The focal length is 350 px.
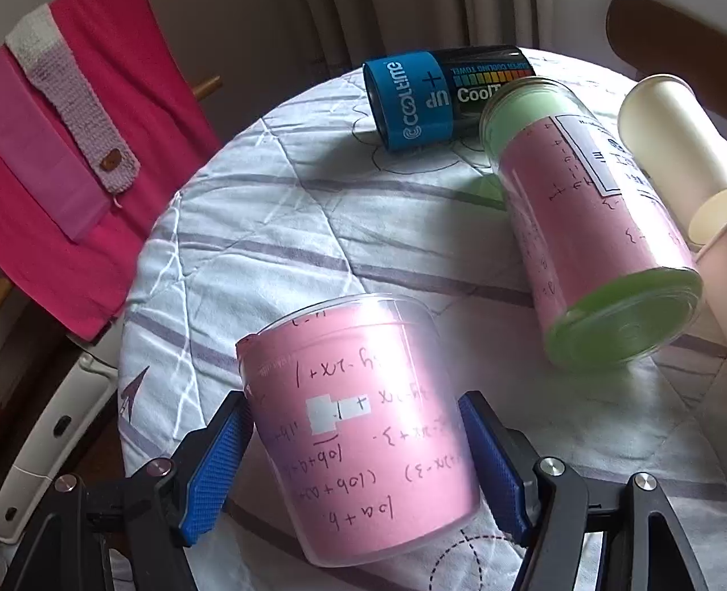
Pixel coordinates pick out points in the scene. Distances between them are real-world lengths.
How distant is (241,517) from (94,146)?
2.889 ft

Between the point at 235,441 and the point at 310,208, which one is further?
the point at 310,208

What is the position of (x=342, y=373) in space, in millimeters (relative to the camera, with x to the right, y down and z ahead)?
(-5, 19, 84)

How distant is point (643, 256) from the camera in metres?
0.077

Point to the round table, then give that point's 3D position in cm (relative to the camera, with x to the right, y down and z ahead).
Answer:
(258, 226), at (-6.5, -4.4, 21.1)

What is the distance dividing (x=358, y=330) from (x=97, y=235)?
36.24 inches

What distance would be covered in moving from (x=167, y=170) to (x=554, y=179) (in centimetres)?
92.2

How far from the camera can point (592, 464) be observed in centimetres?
10.1

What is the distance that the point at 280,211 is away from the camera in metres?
0.214

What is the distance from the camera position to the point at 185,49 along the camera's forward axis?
823 mm

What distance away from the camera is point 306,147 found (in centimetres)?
25.1

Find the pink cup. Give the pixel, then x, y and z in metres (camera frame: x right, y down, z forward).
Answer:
(360, 431), at (-0.001, 0.031, 0.077)

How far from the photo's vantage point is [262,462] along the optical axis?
0.427ft

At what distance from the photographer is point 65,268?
2.146 ft

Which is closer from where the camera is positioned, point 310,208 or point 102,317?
point 310,208

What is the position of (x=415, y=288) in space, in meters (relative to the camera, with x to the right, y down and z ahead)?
(0.024, -0.004, 0.163)

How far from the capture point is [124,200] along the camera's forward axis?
716mm

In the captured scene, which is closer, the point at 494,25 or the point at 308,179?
the point at 308,179

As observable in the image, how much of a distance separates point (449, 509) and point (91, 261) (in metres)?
0.973
